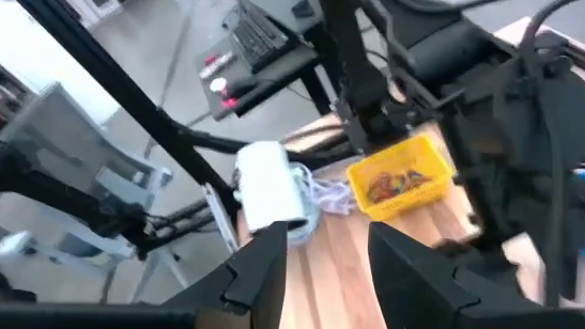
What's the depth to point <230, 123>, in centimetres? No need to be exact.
283 centimetres.
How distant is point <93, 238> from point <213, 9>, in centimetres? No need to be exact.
452 centimetres.
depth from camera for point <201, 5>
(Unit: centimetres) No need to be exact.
527 centimetres.
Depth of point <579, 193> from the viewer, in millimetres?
239 millimetres.
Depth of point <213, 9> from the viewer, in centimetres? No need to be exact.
517 centimetres.
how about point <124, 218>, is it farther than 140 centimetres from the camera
No.
